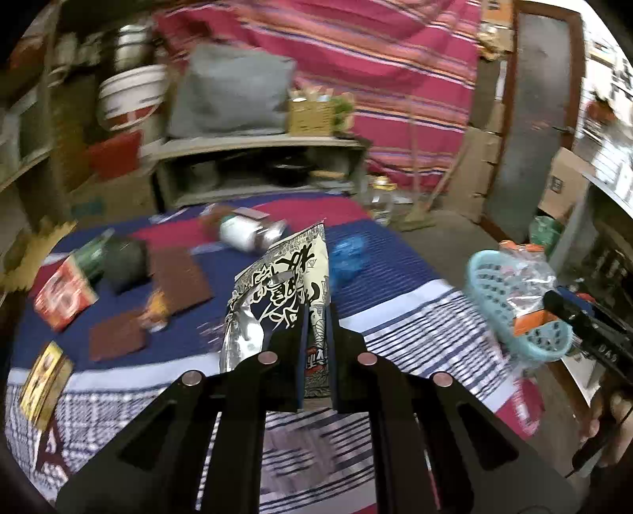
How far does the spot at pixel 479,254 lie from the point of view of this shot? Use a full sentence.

From the lens, the spot at pixel 479,254 is about 14.3 in away.

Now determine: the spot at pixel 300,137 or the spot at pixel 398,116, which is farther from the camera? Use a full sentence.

Measured from the camera, the farther of the spot at pixel 300,137 and the spot at pixel 398,116 is the spot at pixel 398,116.

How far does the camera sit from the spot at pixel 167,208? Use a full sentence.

From the lens, the spot at pixel 167,208 is about 29.3 in away.

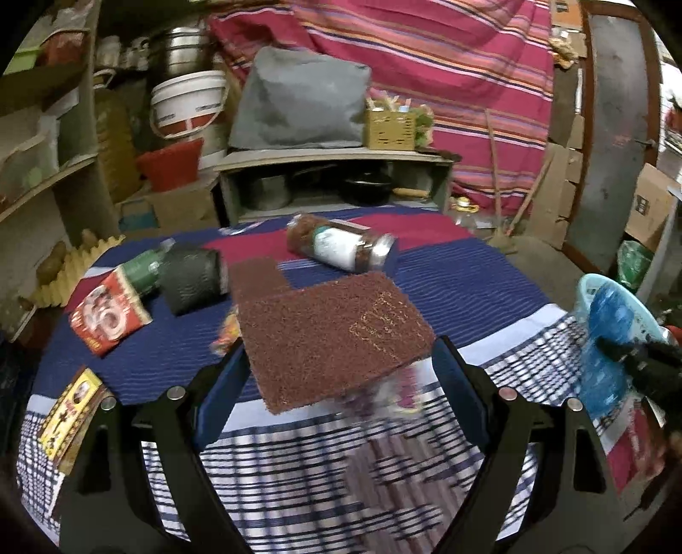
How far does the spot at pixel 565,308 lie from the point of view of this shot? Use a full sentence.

From the lens, the spot at pixel 565,308 is about 37.3 in away.

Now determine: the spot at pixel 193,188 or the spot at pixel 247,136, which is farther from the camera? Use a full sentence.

Measured from the camera, the farther of the spot at pixel 193,188 and the spot at pixel 247,136 is the spot at pixel 247,136.

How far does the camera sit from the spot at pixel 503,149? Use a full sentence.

From the lens, the spot at pixel 503,149 is about 46.1 in away.

